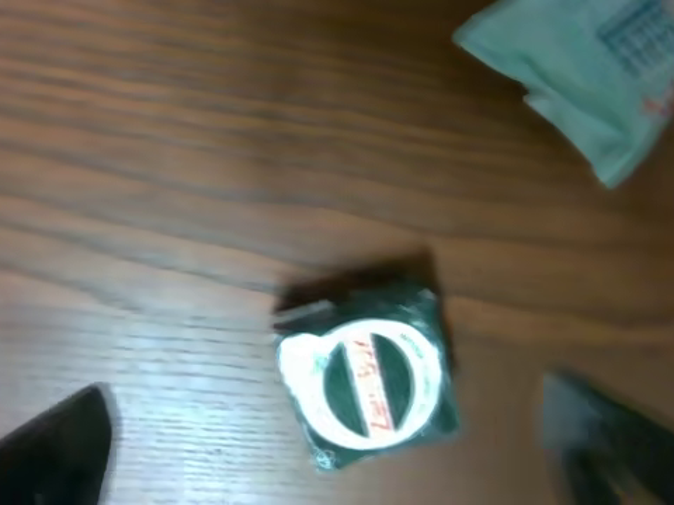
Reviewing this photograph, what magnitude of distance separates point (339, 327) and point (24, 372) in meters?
0.13

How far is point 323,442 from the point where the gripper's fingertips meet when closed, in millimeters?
94

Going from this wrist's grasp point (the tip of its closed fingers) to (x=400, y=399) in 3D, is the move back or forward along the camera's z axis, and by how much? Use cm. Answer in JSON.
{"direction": "forward", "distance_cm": 8.4}

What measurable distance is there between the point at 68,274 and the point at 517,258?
18.5 centimetres

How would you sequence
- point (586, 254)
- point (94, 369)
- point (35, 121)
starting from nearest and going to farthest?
point (35, 121), point (94, 369), point (586, 254)

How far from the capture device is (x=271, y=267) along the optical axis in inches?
7.26

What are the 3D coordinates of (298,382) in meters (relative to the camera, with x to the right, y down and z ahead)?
(-0.015, 0.049, 0.173)

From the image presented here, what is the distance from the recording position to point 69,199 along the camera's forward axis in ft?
0.55

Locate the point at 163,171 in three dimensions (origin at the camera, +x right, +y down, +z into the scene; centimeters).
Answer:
(-6.6, -3.1, 17.0)

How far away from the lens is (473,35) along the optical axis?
0.17 metres

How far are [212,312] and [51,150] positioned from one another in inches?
3.38

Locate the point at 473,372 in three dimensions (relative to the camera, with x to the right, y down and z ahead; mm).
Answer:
(61, 54, 208)

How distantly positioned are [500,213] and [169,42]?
146 millimetres

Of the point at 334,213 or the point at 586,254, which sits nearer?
the point at 334,213

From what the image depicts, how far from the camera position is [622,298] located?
211 millimetres

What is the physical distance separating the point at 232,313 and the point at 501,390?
0.13 metres

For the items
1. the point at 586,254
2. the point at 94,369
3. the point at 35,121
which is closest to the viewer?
the point at 35,121

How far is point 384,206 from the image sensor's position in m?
0.19

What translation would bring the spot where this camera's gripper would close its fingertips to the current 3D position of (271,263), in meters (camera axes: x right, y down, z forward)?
(-0.022, -0.030, 0.089)

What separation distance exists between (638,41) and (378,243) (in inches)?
4.36

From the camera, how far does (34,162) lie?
162 mm

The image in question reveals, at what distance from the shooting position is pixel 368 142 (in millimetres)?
179

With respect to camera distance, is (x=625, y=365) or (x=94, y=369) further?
(x=625, y=365)

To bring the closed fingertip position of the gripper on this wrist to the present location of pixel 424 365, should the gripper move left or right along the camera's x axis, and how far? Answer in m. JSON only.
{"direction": "right", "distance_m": 0.039}

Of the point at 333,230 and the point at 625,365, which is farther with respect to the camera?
the point at 625,365

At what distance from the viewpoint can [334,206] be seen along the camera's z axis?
0.18m

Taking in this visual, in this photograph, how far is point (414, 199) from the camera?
0.614 ft
